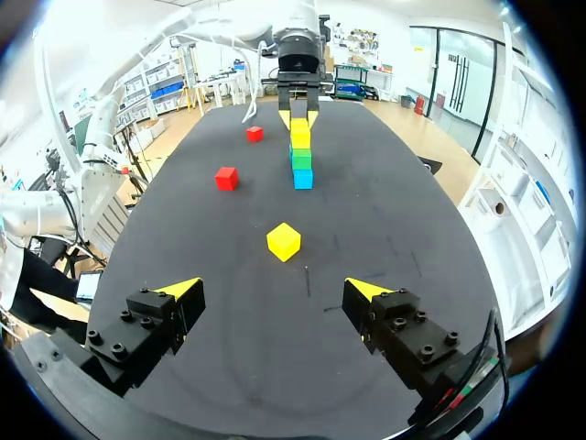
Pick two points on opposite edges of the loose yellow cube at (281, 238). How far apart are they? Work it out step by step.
True size ≈ 4.2 cm
Edges: (272, 230), (296, 253)
Size in pixels = √((296 - 272)² + (253 - 230)²) = 33 px
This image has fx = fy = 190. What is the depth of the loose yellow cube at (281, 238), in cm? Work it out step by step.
Depth = focal length · true size / size in pixels = 190 · 4.2 / 33 = 24.2 cm
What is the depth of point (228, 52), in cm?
285.6
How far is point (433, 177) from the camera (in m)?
0.339
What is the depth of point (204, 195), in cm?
33.7
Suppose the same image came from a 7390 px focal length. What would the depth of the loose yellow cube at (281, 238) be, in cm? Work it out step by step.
Depth = focal length · true size / size in pixels = 7390 · 4.2 / 33 = 940.5 cm
